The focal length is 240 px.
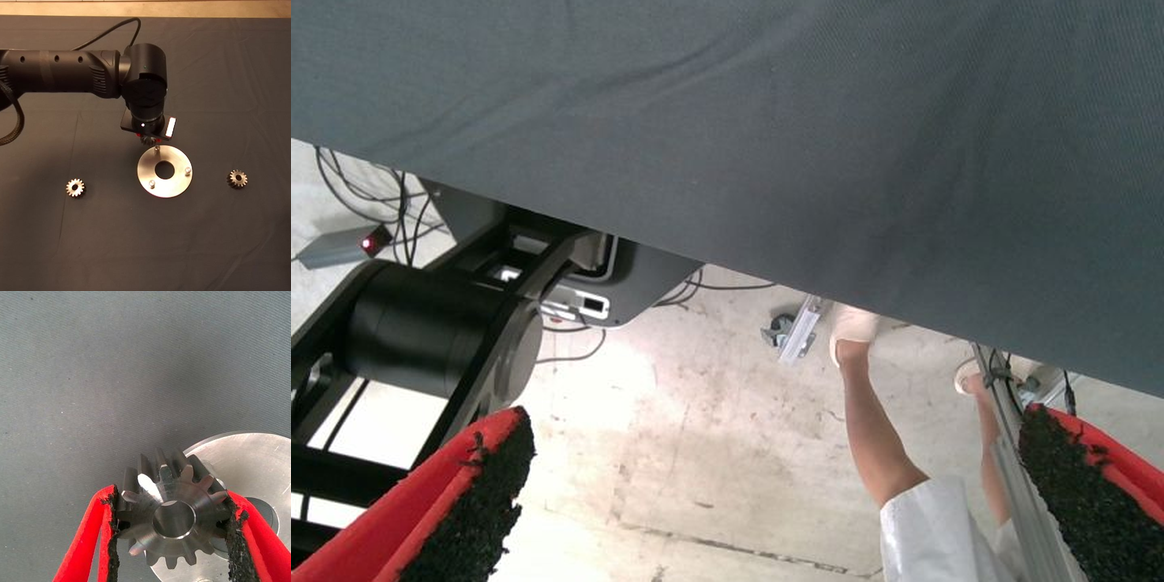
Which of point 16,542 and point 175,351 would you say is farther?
point 16,542

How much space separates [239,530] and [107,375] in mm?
104

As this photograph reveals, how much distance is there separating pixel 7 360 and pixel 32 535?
115 millimetres

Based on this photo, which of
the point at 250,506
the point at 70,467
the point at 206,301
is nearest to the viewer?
the point at 250,506

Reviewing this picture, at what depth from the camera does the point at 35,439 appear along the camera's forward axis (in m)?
0.144

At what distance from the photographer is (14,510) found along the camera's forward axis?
0.156m

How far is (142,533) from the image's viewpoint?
8.4 centimetres

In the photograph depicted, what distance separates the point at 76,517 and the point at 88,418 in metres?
0.068

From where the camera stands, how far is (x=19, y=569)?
0.549 ft

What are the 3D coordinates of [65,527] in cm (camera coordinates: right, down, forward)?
(-5.5, 6.2, 16.0)

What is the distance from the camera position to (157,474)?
8.6 cm

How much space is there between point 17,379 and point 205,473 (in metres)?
0.117

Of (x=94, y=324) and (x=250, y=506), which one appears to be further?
(x=94, y=324)

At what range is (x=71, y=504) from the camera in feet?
0.509

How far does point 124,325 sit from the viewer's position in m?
0.130

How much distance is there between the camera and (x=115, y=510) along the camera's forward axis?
0.083m

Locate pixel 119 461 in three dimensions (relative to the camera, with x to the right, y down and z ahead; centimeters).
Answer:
(-1.6, 1.6, 14.9)

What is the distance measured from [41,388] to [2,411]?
2.8 cm

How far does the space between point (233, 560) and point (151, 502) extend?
33 mm

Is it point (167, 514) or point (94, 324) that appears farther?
point (94, 324)

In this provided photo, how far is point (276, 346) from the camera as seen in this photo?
13.4 centimetres

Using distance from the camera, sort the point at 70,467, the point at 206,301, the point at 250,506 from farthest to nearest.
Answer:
the point at 70,467, the point at 206,301, the point at 250,506

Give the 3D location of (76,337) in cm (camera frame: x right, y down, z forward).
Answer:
(-3.8, -5.5, 13.1)
